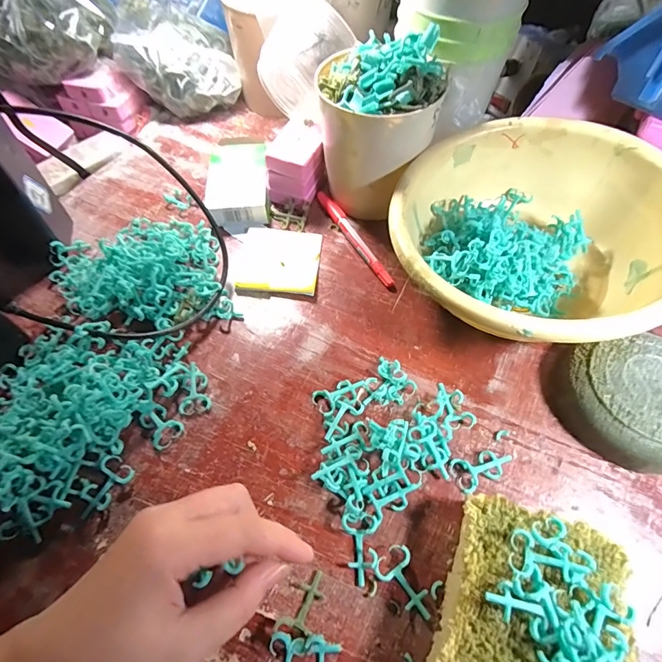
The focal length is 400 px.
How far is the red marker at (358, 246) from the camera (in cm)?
40.7
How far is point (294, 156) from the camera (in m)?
0.40
